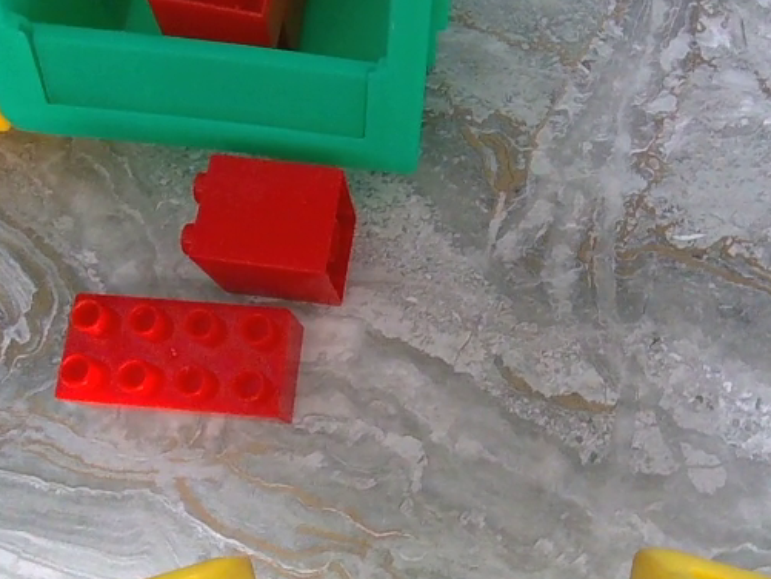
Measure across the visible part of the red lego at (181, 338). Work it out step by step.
Real size ≈ 3.1 cm
Edges: (175, 409), (185, 301)
Size in pixels = √((185 - 175)² + (409 - 301)²) = 108 px
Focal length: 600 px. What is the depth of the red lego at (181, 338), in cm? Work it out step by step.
Distance from the camera = focal length × real size / size in pixels = 600 × 3.1 / 108 = 17.2 cm
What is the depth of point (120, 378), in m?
0.164
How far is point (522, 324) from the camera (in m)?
0.193
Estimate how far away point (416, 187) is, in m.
0.202
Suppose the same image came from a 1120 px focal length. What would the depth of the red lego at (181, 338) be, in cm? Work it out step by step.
Distance from the camera = focal length × real size / size in pixels = 1120 × 3.1 / 108 = 32.1 cm
